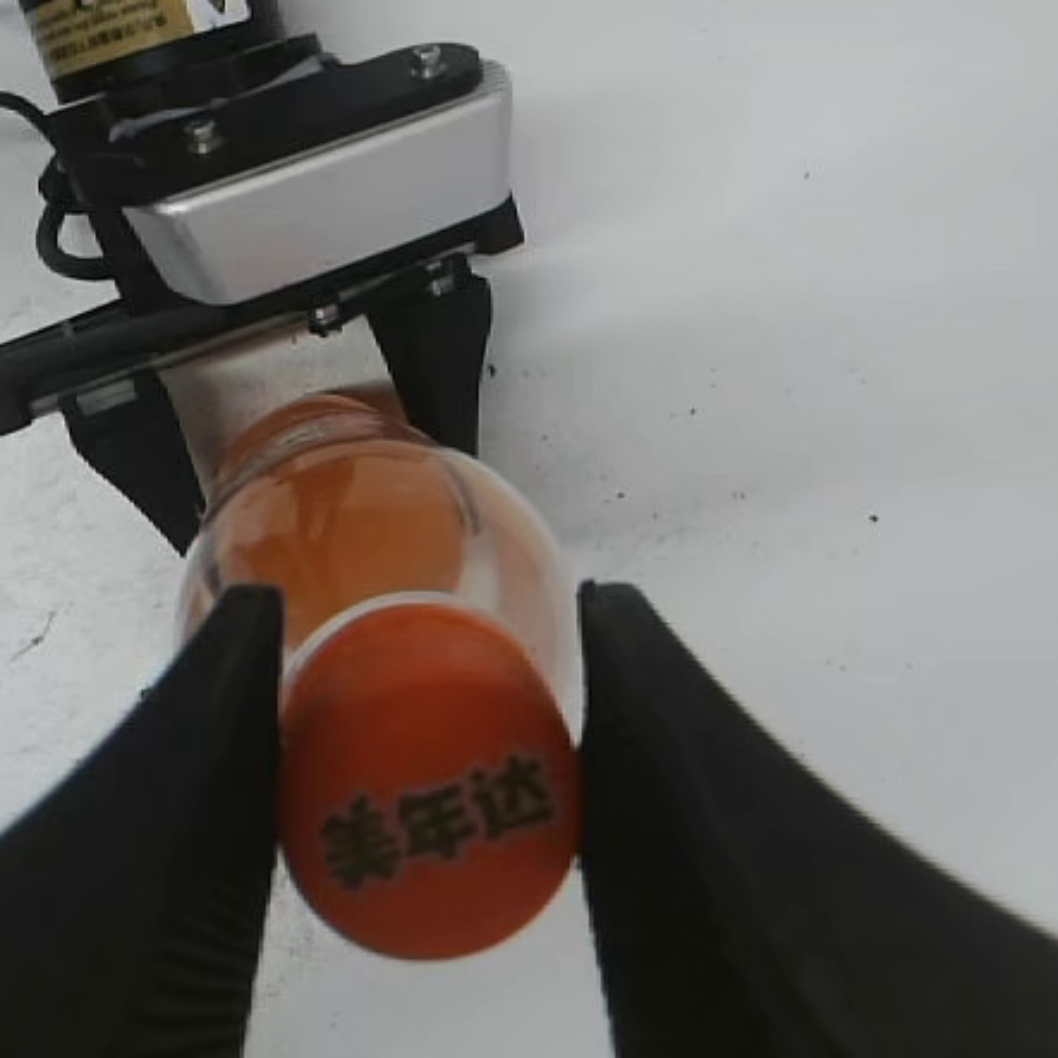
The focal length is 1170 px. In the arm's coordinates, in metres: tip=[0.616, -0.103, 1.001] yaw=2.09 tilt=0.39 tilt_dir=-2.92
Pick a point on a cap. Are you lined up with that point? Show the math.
Cap: pixel (429, 783)
Going straight down, the gripper lands at: (435, 685)
Gap right in the image ≈ -0.003 m
Gap up in the image ≈ -0.005 m
Image right, in the arm's axes = (cos(yaw), sin(yaw)) = (cos(2.09), sin(2.09)) = (-0.496, 0.868)
Image up, in the arm's axes = (-sin(yaw), cos(yaw)) = (-0.868, -0.496)
Move = gap right × image right + gap up × image up = -0.003 × (-0.496, 0.868) + (-0.005) × (-0.868, -0.496) = (0.006, 0.000) m
Target = tip + move = (0.616, -0.103) + (0.006, 0.000) = (0.622, -0.103) m
Length of the move = √(0.006² + 0.000²) = 0.006 m
Lined up (within 0.02 m)? 0.006 < 0.02, so yes
